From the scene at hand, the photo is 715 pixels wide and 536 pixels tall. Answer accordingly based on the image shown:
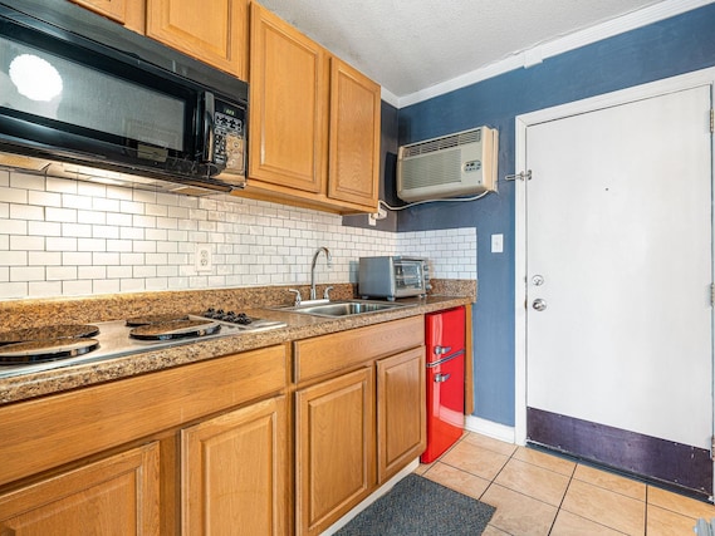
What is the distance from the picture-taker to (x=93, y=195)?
1.32m

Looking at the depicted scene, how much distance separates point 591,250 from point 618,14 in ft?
4.13

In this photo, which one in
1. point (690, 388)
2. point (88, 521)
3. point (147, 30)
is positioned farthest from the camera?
point (690, 388)

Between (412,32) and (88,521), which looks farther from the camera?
(412,32)

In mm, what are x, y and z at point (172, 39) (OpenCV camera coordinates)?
(-620, -768, 1209)

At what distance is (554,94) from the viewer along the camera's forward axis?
2157mm

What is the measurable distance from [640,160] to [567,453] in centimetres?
171

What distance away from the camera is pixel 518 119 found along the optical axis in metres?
2.28

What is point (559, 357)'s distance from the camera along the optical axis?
2136mm

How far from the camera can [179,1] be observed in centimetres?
122

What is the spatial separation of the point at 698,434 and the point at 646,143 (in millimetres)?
1476

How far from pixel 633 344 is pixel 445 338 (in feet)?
3.22

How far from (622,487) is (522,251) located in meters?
1.34

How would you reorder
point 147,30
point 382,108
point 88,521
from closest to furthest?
point 88,521, point 147,30, point 382,108

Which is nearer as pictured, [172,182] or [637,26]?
[172,182]

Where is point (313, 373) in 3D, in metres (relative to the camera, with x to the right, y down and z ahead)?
(-0.16, 0.39, 1.33)

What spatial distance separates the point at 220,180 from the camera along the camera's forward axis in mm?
1323

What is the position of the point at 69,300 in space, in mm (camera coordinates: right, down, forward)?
(-990, 112, 1242)

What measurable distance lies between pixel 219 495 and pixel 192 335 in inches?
18.3

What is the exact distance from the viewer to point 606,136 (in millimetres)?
1980

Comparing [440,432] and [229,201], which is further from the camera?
[440,432]

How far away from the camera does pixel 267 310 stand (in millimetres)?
1759

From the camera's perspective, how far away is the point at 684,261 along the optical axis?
1758mm
